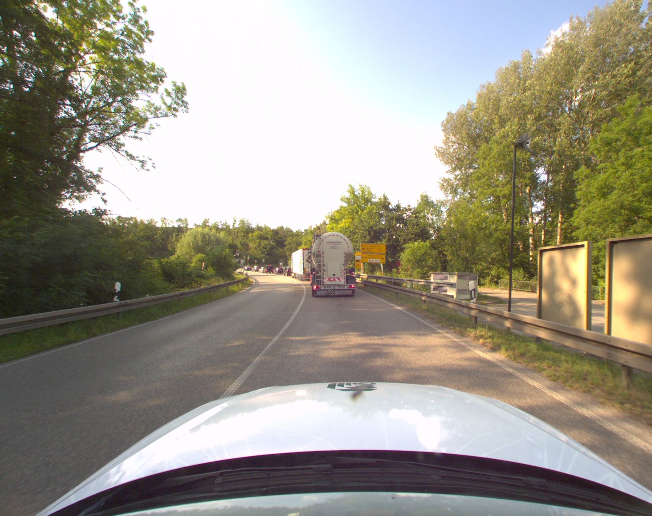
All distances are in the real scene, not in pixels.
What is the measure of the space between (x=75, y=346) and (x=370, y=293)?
14.9 m

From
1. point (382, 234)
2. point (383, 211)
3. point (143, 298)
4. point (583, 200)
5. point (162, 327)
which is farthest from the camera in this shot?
point (383, 211)

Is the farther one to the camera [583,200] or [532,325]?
[583,200]

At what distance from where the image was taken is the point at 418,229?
38205 millimetres

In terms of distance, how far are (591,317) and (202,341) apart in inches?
311

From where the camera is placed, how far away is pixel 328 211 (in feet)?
151

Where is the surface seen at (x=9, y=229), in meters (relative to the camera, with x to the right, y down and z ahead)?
(-8.46, -0.74, 8.71)

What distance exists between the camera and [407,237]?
37190 millimetres

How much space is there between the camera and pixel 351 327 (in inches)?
312

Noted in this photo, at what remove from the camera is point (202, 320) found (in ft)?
32.6

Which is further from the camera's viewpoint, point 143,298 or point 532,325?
point 143,298

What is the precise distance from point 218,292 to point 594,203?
26.2 m

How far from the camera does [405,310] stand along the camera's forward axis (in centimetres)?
1087

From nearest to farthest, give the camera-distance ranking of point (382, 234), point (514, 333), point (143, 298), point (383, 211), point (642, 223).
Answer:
point (514, 333)
point (143, 298)
point (642, 223)
point (382, 234)
point (383, 211)

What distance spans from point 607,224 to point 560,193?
1451cm

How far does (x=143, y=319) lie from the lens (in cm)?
1017

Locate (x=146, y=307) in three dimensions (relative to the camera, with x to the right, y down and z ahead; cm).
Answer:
(-631, 176, 1101)

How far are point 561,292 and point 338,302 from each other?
31.9ft

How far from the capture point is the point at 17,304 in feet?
26.8

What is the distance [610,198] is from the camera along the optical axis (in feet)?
58.6

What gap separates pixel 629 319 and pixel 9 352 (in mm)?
11105

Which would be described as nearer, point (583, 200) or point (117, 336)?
point (117, 336)

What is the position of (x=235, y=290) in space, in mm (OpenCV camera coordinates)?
(-6719, 2440, 23035)
